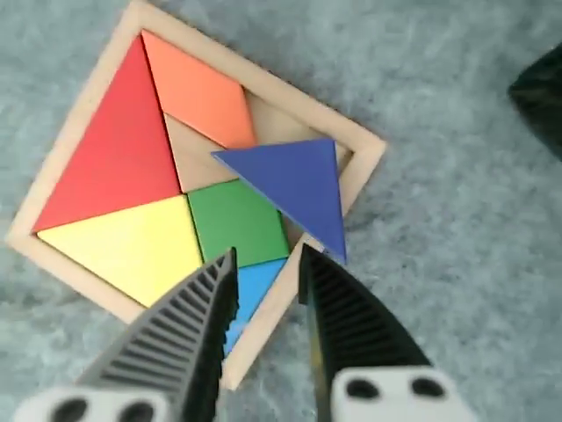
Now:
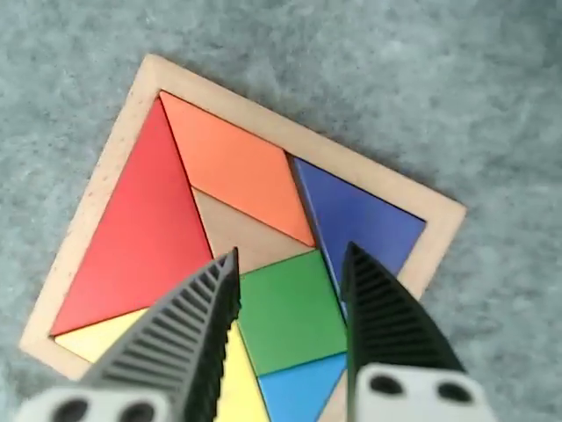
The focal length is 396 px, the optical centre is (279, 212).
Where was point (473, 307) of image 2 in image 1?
[378, 196]
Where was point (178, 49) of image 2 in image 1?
out of view
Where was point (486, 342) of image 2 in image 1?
[390, 225]
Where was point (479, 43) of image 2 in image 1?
out of view
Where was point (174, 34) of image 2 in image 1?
out of view
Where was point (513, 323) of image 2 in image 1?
[411, 208]
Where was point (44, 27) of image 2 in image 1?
out of view
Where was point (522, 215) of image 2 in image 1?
[414, 117]
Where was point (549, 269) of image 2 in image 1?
[438, 160]
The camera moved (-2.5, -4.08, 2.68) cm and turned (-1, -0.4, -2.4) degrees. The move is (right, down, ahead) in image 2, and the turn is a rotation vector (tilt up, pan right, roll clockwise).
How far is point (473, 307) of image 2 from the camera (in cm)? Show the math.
Match in image 1: (378, 196)
Lens distortion: small
Without the rotation = (378, 196) rotated by (1, 0.4, 2.4) degrees = (382, 193)
Disparity in y = 193 − 307 = -114 px
Pixels from centre = 193 − 212 = -19 px
Depth = (focal length × move down − pixels from centre × move ahead) / disparity = (396 × (-4.08) − (-19) × 2.68) / (-114) = (-1615.68 − (-50.92)) / (-114) = -1564.76 / (-114) = 13.7 cm
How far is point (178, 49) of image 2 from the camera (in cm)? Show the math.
Match in image 1: out of view, so can't triangulate
Estimated depth ≈ 15.0 cm
